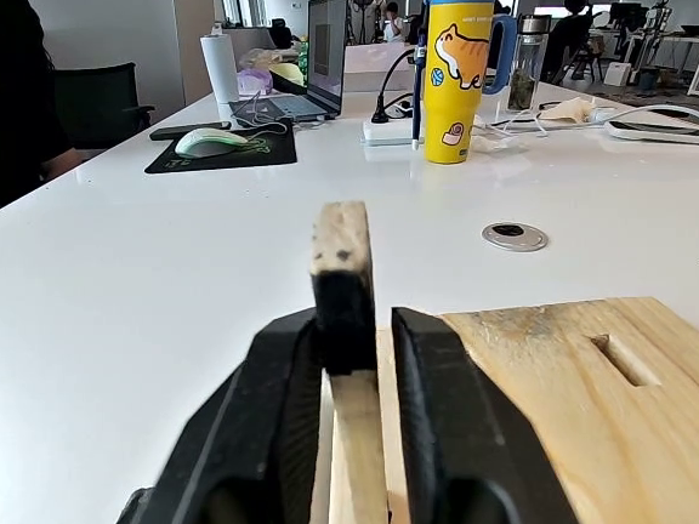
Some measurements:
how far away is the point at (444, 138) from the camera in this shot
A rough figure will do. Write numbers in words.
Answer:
Twenty-two inches
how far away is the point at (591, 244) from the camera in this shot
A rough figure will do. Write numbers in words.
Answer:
Thirteen inches
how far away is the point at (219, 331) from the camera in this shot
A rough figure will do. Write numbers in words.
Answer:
Ten inches
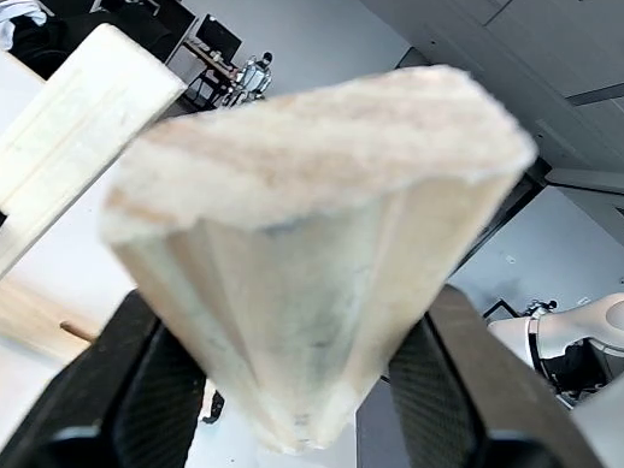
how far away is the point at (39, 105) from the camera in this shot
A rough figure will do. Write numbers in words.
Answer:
Six inches
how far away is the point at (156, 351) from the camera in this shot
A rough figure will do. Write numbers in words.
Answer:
Two inches
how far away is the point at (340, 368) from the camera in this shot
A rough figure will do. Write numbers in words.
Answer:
Three inches
